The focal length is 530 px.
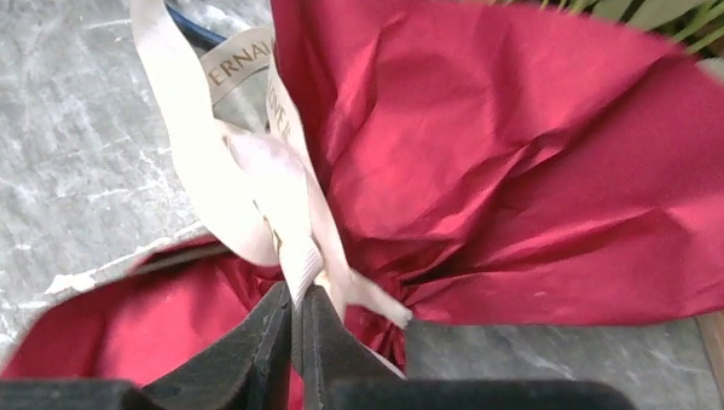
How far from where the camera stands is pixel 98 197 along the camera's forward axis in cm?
30.6

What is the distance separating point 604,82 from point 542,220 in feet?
0.203

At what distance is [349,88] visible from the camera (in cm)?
24.2

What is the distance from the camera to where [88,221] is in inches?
12.02

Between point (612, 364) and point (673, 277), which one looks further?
point (612, 364)

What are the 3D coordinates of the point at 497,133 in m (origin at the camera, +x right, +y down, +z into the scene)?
(0.058, -0.031, 0.235)

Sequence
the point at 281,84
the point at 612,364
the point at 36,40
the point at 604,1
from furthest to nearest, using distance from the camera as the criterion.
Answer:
the point at 36,40 → the point at 612,364 → the point at 604,1 → the point at 281,84

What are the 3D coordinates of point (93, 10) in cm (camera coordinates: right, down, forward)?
(-16.6, -12.0, 31.5)

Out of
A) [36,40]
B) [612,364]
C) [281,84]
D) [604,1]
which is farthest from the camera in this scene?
[36,40]

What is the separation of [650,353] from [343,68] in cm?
21.0

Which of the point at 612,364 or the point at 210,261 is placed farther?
the point at 612,364

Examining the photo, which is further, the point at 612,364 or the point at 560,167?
the point at 612,364

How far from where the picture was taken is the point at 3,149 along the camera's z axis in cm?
31.4

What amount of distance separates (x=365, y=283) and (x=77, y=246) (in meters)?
0.190

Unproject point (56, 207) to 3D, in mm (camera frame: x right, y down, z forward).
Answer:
(-189, 1, 308)

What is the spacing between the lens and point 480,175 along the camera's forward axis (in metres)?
0.233

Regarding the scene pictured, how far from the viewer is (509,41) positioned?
0.232m

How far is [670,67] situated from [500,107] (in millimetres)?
65

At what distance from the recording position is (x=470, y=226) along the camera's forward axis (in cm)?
23.2

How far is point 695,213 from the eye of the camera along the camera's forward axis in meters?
0.230

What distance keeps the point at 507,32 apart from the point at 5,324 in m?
0.329

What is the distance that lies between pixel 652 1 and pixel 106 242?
12.15 inches

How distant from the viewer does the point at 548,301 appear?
0.799 feet
